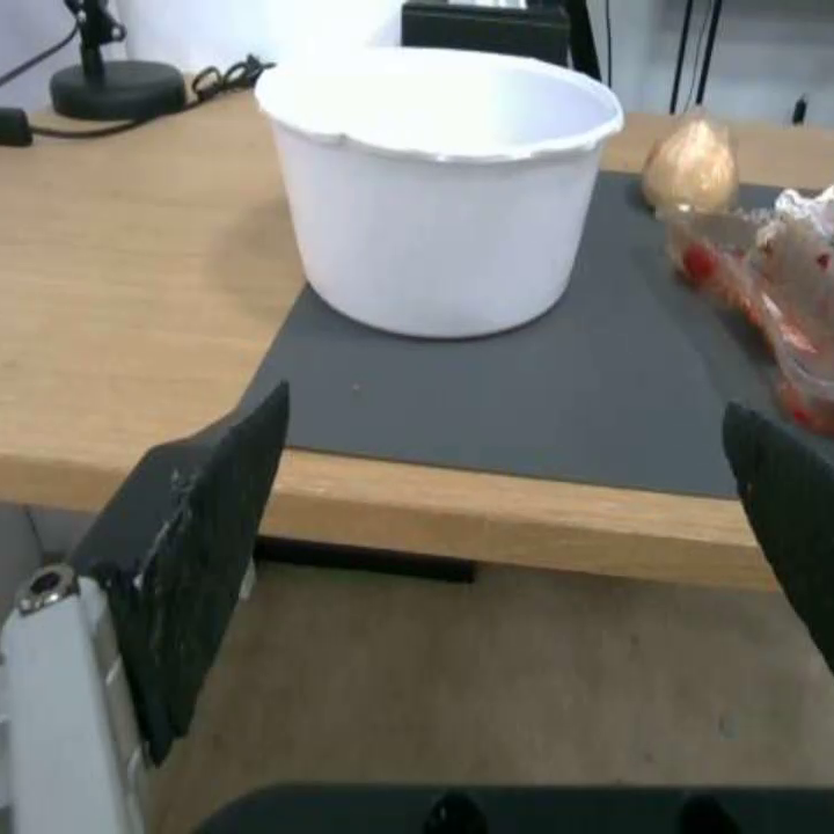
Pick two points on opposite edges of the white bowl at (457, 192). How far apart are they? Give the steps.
True span ≈ 17.7 cm
Edge pixels: (287, 192), (591, 192)
Span in pixels = 591 - 287 = 304 px
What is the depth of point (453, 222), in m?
0.295
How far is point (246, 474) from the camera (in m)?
0.107
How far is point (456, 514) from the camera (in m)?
0.258
